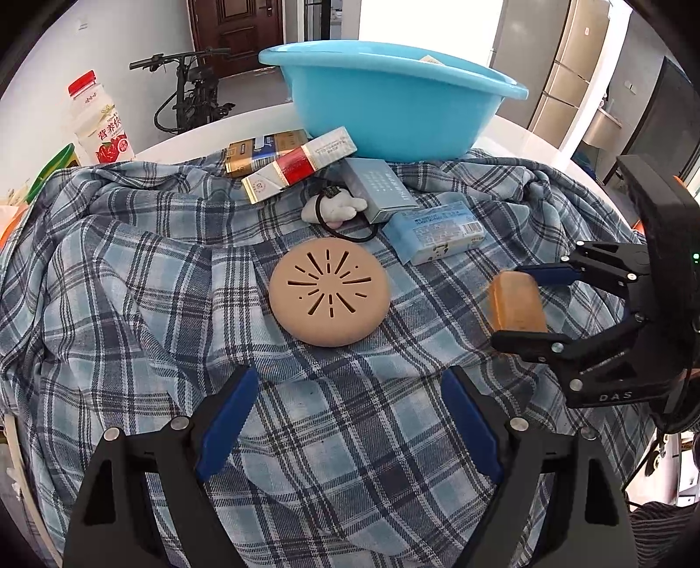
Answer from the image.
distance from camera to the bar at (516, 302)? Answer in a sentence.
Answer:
It's 169 mm away.
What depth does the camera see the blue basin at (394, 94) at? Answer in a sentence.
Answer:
It's roughly 167 mm from the lens.
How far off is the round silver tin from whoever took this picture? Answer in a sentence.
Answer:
This image doesn't seem to have a round silver tin in it.
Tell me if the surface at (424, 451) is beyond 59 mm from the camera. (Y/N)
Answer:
Y.
